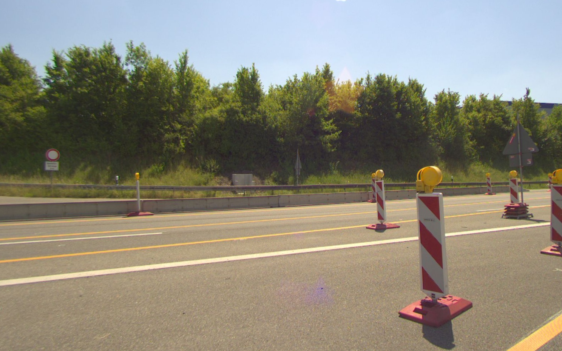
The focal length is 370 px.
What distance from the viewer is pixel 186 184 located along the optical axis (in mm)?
27762

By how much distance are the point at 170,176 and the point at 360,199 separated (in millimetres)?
15413

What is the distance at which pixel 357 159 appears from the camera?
121ft

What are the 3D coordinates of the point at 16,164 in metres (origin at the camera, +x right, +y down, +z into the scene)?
(-20.22, -0.83, 30.04)

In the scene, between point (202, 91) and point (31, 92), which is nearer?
point (31, 92)

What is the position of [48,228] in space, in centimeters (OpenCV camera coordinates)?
(-616, 136, 1039)

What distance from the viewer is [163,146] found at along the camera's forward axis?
3199 cm

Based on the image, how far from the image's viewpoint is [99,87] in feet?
107

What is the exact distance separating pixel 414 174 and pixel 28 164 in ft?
109

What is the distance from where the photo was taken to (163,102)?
33.4m

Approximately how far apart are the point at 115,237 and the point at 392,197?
1659cm

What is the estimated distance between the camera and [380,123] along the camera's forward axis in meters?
38.4

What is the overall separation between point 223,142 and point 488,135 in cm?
3497

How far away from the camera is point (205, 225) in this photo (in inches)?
427

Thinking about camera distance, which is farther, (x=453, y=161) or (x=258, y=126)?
(x=453, y=161)

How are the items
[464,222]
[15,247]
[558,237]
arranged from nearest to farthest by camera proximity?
1. [558,237]
2. [15,247]
3. [464,222]

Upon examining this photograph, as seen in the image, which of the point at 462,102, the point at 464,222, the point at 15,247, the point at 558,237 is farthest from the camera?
the point at 462,102

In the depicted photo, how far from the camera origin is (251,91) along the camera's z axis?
35272 mm

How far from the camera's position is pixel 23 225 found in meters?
11.2

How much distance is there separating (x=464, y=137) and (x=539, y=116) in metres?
16.0

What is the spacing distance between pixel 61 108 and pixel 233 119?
1436cm

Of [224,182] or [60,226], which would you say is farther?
[224,182]

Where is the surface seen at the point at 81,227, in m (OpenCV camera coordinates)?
(-5.41, 1.36, 10.57)
